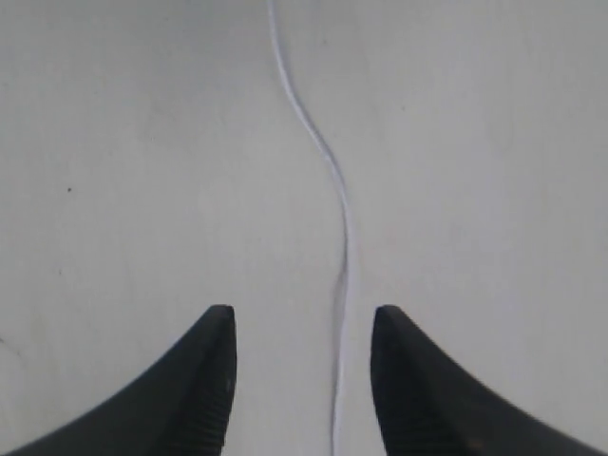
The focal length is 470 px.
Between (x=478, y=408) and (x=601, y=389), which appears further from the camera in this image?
(x=601, y=389)

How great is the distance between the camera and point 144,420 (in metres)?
0.069

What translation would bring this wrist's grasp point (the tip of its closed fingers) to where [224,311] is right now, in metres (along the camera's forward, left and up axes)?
(-0.009, 0.020, 0.010)

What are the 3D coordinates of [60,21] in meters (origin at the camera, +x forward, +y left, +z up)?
(0.173, 0.089, 0.069)

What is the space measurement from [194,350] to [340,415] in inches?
4.53

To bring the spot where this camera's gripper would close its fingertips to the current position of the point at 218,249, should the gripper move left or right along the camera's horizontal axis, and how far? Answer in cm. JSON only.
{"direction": "left", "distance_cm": 3.4}

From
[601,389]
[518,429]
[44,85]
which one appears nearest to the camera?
[518,429]

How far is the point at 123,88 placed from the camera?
0.176m

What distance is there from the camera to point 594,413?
196mm

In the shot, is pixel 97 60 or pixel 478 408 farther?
pixel 97 60

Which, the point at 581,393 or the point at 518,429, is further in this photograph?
the point at 581,393

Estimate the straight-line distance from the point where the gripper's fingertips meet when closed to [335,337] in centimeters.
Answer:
6.9

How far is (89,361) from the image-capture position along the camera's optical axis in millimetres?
178

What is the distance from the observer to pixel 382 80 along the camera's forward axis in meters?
0.184

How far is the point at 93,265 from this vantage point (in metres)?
0.177

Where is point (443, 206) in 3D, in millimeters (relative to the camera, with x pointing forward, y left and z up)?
(188, -56, 2)

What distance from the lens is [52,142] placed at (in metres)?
0.175

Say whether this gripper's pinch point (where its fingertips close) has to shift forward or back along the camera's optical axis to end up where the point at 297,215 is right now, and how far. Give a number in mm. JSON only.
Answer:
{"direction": "forward", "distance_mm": 63}

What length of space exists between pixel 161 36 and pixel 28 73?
0.050m

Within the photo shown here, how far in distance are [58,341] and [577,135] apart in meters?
0.218

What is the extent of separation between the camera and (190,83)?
17.8 cm

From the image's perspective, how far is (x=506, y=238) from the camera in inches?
7.50

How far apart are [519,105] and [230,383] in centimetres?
15.4

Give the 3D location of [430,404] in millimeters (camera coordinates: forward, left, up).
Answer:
(75, -21, -31)

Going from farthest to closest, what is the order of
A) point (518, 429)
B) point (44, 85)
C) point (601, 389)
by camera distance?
point (601, 389)
point (44, 85)
point (518, 429)

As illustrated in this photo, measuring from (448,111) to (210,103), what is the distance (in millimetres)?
94

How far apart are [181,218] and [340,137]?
6.9 centimetres
